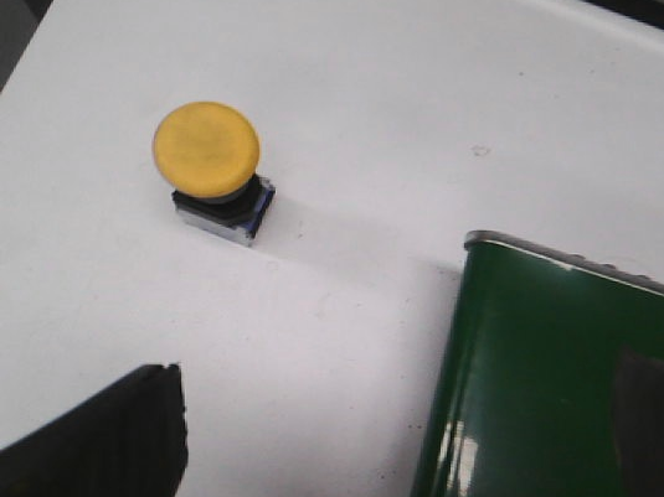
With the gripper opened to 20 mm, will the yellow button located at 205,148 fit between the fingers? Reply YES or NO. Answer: NO
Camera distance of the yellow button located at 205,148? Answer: 0.226 m
